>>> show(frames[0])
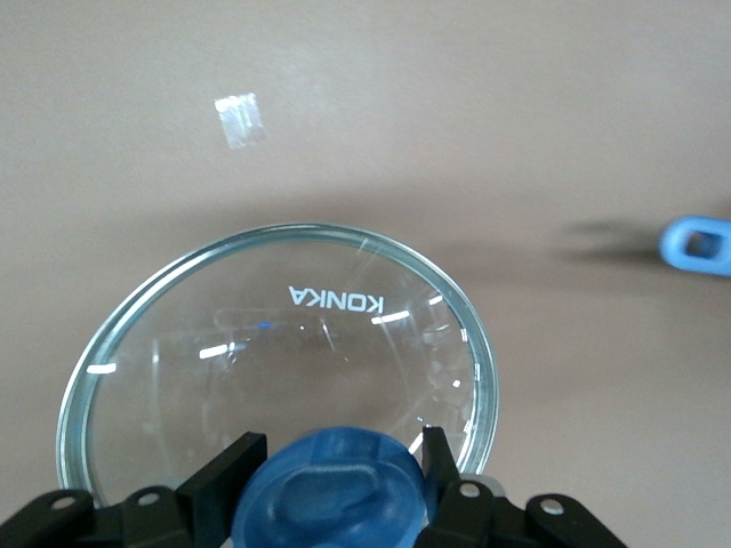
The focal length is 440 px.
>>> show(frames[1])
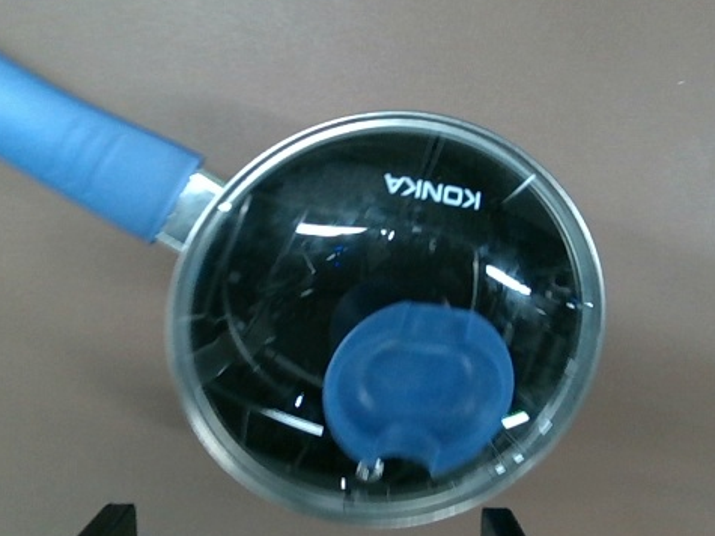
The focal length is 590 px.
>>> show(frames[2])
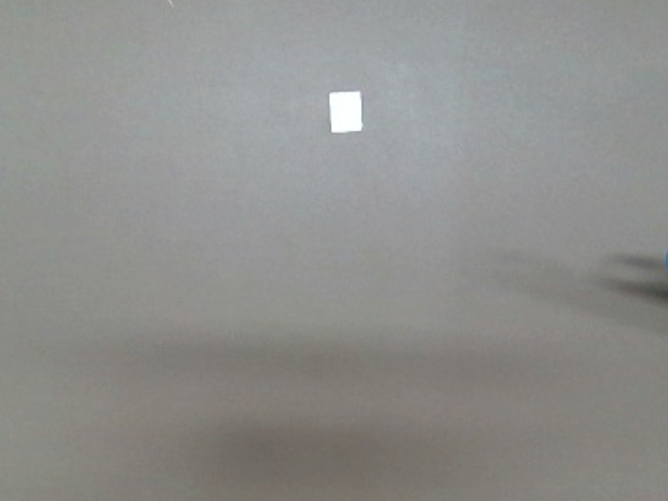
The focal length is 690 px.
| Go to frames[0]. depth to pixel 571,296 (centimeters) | 34.7 |
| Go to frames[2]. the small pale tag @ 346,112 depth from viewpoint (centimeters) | 55.5 |
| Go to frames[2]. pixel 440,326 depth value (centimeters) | 56.7 |
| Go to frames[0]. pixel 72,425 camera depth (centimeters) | 17.2 |
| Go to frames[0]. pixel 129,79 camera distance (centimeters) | 26.4 |
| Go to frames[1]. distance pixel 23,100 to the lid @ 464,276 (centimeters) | 16.7 |
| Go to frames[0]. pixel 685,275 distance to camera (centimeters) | 35.6 |
